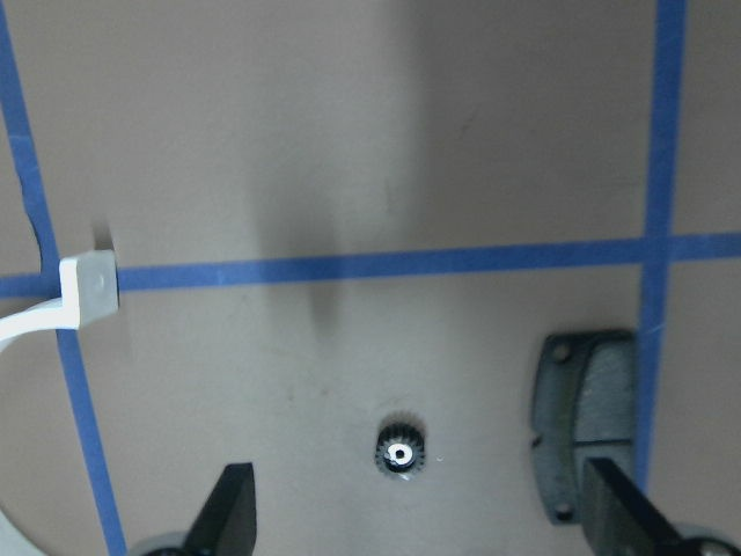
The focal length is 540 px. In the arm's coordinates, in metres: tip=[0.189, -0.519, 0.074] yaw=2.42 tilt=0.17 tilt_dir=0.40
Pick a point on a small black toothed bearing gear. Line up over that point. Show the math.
Small black toothed bearing gear: pixel (400, 446)
Where the gripper would land: (414, 368)
Error right in the image ≈ -0.007 m
Error up in the image ≈ -0.038 m
Image right, in the arm's axes = (cos(yaw), sin(yaw)) = (cos(2.42), sin(2.42)) = (-0.751, 0.661)
Image up, in the arm's axes = (-sin(yaw), cos(yaw)) = (-0.661, -0.751)
Move = error right · image right + error up · image up = -0.007 · (-0.751, 0.661) + (-0.038) · (-0.661, -0.751) = (0.030, 0.024) m
Target = tip + move = (0.189, -0.519) + (0.030, 0.024) = (0.219, -0.495) m
Distance to move = √(0.030² + 0.024²) = 0.038 m
Already lined up (within 0.02 m)? 0.038 ≥ 0.02, so no
